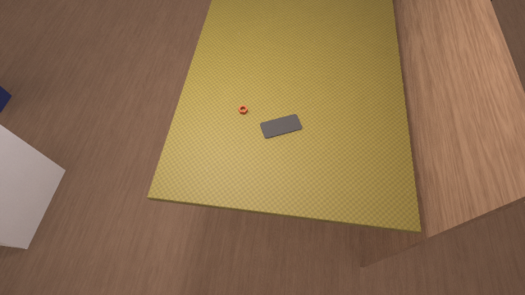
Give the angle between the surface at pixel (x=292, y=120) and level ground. Approx. 0 degrees
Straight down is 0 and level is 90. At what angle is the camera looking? Approx. 29 degrees
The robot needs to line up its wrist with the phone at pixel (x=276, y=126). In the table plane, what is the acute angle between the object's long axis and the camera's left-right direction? Approx. 17 degrees
